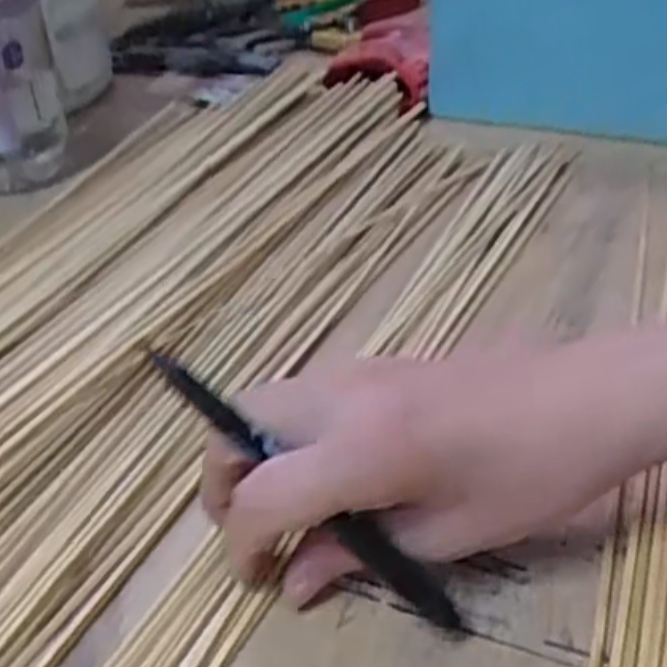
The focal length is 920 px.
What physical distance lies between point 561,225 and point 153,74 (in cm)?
37.8

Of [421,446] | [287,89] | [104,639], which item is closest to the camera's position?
[421,446]

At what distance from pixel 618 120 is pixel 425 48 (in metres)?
0.175

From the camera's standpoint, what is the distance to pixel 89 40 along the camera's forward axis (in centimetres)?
65.0

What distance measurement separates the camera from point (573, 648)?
29.7 cm

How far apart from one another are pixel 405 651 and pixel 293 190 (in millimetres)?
280

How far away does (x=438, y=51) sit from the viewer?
0.641m

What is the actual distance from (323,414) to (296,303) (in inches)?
6.70

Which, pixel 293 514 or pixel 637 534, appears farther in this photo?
pixel 637 534

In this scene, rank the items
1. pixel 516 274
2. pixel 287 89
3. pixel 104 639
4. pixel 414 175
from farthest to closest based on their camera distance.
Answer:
1. pixel 287 89
2. pixel 414 175
3. pixel 516 274
4. pixel 104 639

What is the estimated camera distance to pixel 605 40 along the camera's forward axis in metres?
0.623

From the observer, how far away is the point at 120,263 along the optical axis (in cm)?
43.6

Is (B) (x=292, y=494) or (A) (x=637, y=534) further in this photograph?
(A) (x=637, y=534)

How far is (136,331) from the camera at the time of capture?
0.397 meters

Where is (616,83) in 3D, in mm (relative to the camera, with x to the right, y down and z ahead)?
(202, -179, 674)

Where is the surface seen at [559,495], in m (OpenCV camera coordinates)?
(0.069, 0.050, 0.288)

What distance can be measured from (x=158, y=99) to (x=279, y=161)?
23.7 cm

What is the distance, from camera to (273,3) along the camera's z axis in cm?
83.5

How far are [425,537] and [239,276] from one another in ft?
0.644

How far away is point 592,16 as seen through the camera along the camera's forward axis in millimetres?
593

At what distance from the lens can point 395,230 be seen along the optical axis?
1.669 feet

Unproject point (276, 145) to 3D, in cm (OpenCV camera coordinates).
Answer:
(-3.4, -11.1, 54.2)
